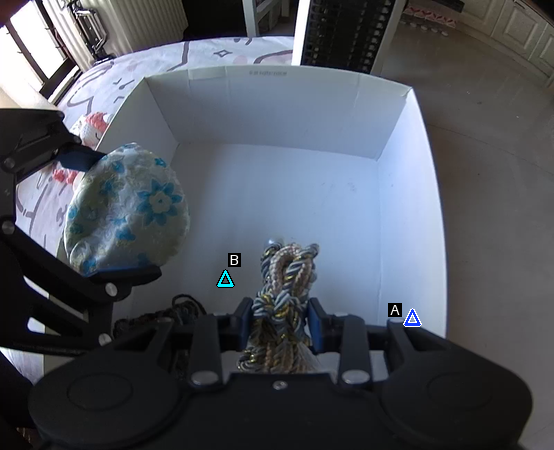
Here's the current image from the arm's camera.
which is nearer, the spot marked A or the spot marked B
spot marked A
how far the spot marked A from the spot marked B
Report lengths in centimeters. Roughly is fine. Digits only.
17
